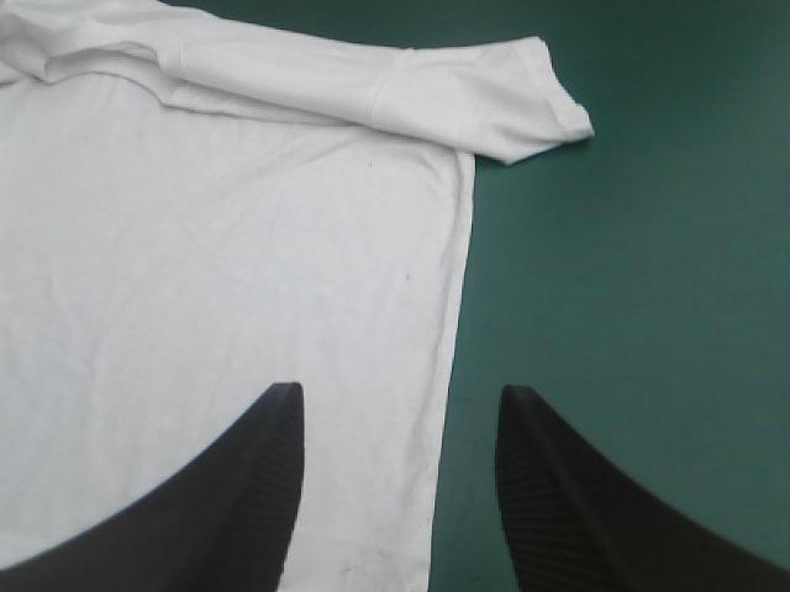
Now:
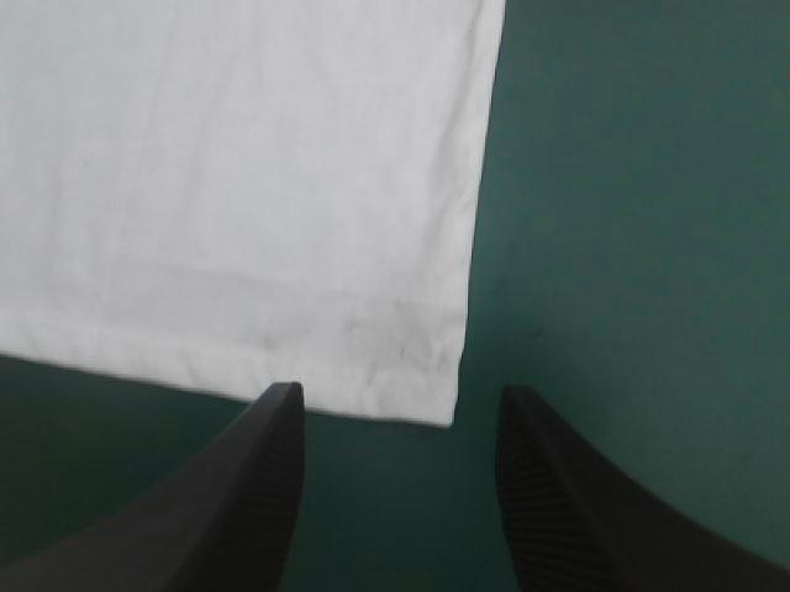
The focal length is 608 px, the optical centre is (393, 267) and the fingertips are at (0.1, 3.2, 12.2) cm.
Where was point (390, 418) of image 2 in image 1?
out of view
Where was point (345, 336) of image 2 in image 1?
[341, 578]
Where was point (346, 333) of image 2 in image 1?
[342, 576]
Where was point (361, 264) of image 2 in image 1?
[355, 520]
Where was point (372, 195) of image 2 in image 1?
[365, 466]
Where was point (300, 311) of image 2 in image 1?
[309, 557]
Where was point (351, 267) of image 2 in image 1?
[347, 522]
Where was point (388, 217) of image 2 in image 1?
[376, 483]
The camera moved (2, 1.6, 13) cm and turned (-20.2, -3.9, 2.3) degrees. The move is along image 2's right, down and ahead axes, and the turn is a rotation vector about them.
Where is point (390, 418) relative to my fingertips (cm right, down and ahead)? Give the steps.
Match in image 1: out of view, so can't triangulate
Depth by eye ≈ 24.9 cm
Right of the camera = (x - centre x) * depth / focal length = (390 - 393) * 24.9 / 608 = -0.1 cm
Down from the camera = (y - centre y) * depth / focal length = (418 - 267) * 24.9 / 608 = 6.2 cm
Offset = (right, down, depth) - fingertips = (-0.1, 6.2, 24.9) - (0.1, 3.2, 12.2) = (-0.2, 3.0, 12.7) cm
If I closed now, would that point be between the fingertips? no
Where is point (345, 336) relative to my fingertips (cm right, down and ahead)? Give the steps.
Match in image 1: (341, 578)
Lens distortion: small
Corrected for the turn = (341, 578) rotated by (20.2, 3.9, -2.3) degrees = (393, 341)
Disparity in x = 393 - 345 = 48 px
Pixels from centre = 393 - 393 = 0 px
Depth = (focal length * move right - pixels from centre * move ahead) / disparity = (608 * 2 - 0 * 13) / 48 = (1216 - 0) / 48 = 1216 / 48 = 25.3 cm
Right of the camera = (x - centre x) * depth / focal length = (345 - 393) * 25.3 / 608 = -2.0 cm
Down from the camera = (y - centre y) * depth / focal length = (336 - 267) * 25.3 / 608 = 2.9 cm
Offset = (right, down, depth) - fingertips = (-2.0, 2.9, 25.3) - (0.1, 3.2, 12.2) = (-2.1, -0.3, 13.1) cm
If I closed now, would that point be between the fingertips? no
